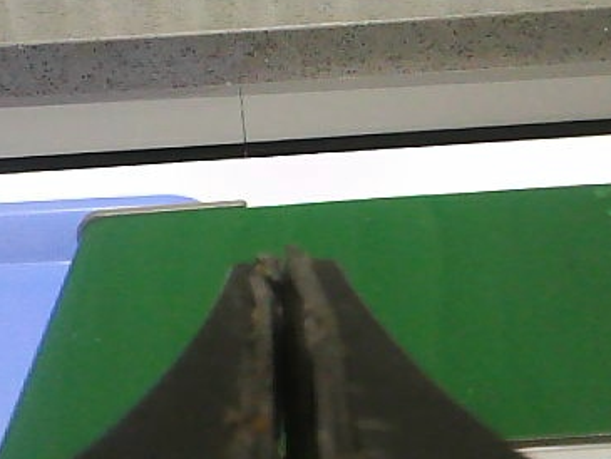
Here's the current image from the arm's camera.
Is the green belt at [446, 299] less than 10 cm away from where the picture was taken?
no

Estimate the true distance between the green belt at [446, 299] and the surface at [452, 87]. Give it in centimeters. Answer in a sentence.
The estimated distance from the surface at [452, 87] to the green belt at [446, 299] is 28.3 cm.

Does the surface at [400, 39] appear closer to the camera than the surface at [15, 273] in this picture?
no

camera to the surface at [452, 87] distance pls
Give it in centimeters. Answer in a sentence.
Seen from the camera, the surface at [452, 87] lies at a depth of 57.2 cm.

